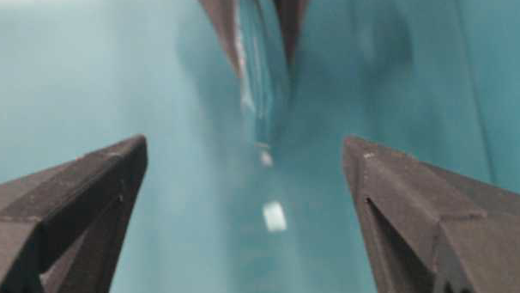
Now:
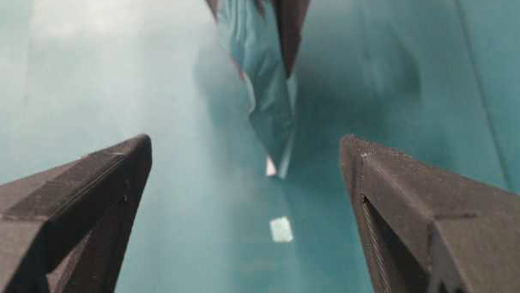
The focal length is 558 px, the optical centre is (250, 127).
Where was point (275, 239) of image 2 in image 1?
[269, 229]
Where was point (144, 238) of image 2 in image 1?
[139, 234]
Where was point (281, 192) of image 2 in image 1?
[274, 180]
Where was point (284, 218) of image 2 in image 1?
[278, 207]
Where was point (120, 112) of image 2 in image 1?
[98, 96]
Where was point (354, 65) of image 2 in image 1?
[347, 36]
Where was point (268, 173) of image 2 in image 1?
[262, 161]
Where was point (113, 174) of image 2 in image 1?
on the gripper
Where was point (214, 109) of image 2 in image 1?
[200, 91]
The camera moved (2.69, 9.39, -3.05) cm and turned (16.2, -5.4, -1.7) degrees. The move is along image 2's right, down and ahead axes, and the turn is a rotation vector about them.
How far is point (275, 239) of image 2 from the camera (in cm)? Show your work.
Match in image 1: (269, 229)
Lens distortion: small
Corrected for the turn = (269, 229) rotated by (-16.2, 5.4, 1.7) degrees = (321, 409)
Disparity in y = 409 - 239 = 170 px
Pixels from centre = 409 - 127 = 282 px
Depth = (focal length × move down - pixels from centre × move ahead) / disparity = (558 × 9.39 - 282 × (-3.05)) / 170 = (5239.62 - (-860.1)) / 170 = 6099.72 / 170 = 35.9 cm
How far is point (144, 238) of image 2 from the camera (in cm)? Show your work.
Match in image 1: (139, 234)
Lens distortion: small
Corrected for the turn = (139, 234) rotated by (-16.2, 5.4, 1.7) degrees = (179, 406)
Disparity in y = 406 - 238 = 168 px
Pixels from centre = 406 - 127 = 279 px
Depth = (focal length × move down - pixels from centre × move ahead) / disparity = (558 × 9.39 - 279 × (-3.05)) / 168 = (5239.62 - (-850.95)) / 168 = 6090.57 / 168 = 36.3 cm
